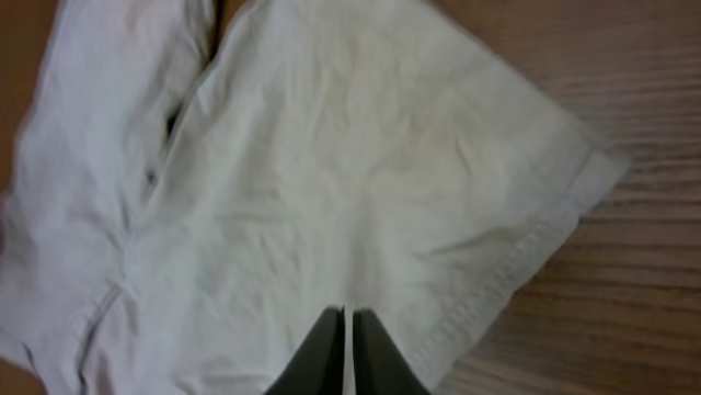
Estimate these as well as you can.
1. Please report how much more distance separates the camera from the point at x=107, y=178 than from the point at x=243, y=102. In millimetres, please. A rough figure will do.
The point at x=107, y=178 is farther by 86 mm.
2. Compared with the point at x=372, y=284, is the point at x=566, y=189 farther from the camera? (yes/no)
No.
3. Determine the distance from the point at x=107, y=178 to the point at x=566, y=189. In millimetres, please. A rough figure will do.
I get 397 mm.
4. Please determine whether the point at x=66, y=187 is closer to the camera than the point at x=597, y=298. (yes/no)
No.
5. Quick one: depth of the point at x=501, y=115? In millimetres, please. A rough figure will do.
I'd estimate 190 mm.
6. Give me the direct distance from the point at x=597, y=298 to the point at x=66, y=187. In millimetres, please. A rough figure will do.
About 495 mm apart.
